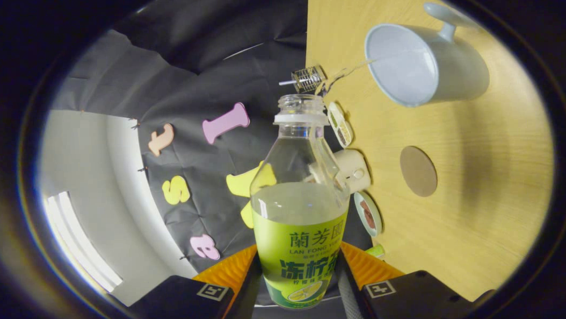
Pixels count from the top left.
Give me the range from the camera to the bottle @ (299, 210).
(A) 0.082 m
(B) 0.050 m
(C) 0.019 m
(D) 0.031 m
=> (A)
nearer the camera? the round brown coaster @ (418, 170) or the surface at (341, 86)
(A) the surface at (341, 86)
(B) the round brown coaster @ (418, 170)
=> (B)
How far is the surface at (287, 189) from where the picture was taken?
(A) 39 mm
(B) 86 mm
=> (B)
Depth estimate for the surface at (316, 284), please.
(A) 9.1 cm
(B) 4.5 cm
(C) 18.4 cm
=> (A)
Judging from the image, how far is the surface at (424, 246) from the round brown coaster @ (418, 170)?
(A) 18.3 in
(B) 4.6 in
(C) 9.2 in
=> (C)
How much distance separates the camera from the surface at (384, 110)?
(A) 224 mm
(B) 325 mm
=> (B)
